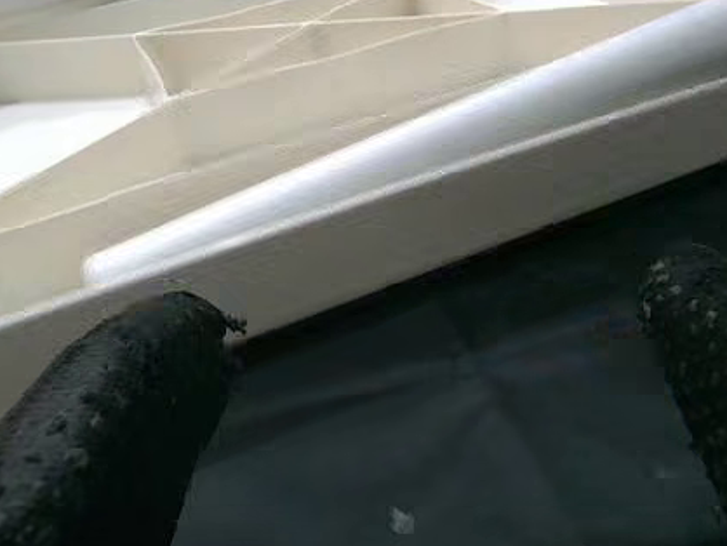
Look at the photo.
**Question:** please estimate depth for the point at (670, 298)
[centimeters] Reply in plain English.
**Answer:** Relative to the camera, the point at (670, 298) sits at a depth of 8.9 centimeters.

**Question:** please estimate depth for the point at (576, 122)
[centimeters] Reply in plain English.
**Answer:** Relative to the camera, the point at (576, 122) sits at a depth of 16.7 centimeters.

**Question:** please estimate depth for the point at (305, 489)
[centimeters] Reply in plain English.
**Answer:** Relative to the camera, the point at (305, 489) sits at a depth of 15.6 centimeters.

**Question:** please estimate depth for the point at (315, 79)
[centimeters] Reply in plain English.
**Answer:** Relative to the camera, the point at (315, 79) sits at a depth of 24.8 centimeters.

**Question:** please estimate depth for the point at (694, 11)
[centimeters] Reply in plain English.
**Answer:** Relative to the camera, the point at (694, 11) sits at a depth of 19.0 centimeters.

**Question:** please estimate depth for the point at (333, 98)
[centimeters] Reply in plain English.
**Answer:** Relative to the camera, the point at (333, 98) sits at a depth of 25.4 centimeters.

